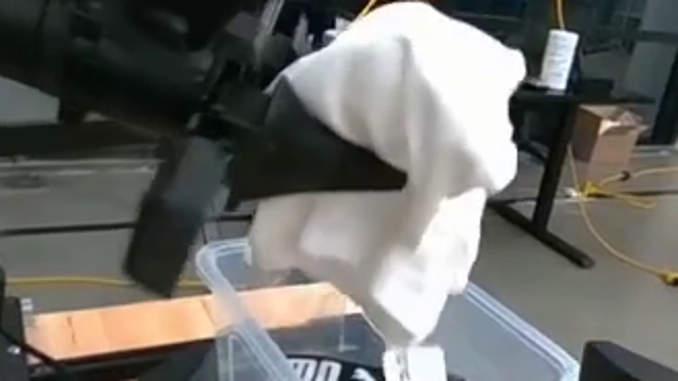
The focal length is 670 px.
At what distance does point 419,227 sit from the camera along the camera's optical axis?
0.284 meters

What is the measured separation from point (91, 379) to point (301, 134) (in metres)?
0.422

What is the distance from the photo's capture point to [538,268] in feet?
10.488

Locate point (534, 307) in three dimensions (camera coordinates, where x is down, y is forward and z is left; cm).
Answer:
(50.0, 279.4, -83.5)

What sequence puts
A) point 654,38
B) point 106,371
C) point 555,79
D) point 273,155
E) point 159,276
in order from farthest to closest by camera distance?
point 654,38, point 555,79, point 106,371, point 273,155, point 159,276

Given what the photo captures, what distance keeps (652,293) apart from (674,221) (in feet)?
3.919

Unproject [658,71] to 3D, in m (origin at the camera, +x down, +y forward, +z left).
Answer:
(-0.911, 5.167, -2.451)

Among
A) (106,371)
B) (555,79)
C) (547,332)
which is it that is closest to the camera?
(106,371)

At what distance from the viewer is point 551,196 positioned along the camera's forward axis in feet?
11.537

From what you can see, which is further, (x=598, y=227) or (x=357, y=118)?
(x=598, y=227)

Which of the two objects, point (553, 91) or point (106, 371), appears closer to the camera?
point (106, 371)

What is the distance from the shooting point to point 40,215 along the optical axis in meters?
3.064

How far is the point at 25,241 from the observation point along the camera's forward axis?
9.259 ft

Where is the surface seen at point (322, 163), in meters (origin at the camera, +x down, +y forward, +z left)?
(-0.011, 0.281, 0.007)

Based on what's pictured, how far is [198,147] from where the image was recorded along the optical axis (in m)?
0.238

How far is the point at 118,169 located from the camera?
12.295 feet

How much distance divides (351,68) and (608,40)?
5101mm

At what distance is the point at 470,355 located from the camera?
49.5 cm

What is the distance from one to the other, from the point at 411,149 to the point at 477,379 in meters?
0.276

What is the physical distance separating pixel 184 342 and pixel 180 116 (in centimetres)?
43.5

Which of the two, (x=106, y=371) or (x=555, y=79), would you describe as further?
(x=555, y=79)

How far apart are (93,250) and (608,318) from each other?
86.61 inches

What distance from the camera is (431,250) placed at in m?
0.294
